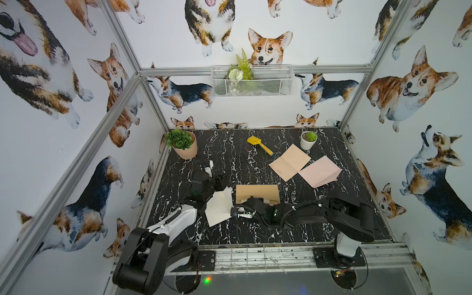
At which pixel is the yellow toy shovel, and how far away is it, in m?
(254, 140), 1.151 m
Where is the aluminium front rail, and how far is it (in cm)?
(257, 259), 76.6 cm
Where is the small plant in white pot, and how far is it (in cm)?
(308, 138), 106.1 cm
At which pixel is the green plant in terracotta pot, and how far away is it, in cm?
(184, 143), 96.0 cm
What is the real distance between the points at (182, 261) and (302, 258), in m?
0.483
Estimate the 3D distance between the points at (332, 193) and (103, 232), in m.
0.824
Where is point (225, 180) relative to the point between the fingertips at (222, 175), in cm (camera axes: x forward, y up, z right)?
-4.6, -1.7, 1.9
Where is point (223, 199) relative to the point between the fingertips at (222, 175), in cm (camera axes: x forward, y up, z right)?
4.3, -13.2, -0.2
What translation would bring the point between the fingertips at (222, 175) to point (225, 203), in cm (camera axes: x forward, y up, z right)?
1.1, -14.1, 1.3
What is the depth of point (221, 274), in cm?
73.4
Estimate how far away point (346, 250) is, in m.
0.609
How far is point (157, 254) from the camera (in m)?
0.419
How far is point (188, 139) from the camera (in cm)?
98.7
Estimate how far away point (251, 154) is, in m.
1.111
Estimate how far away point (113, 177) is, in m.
0.752
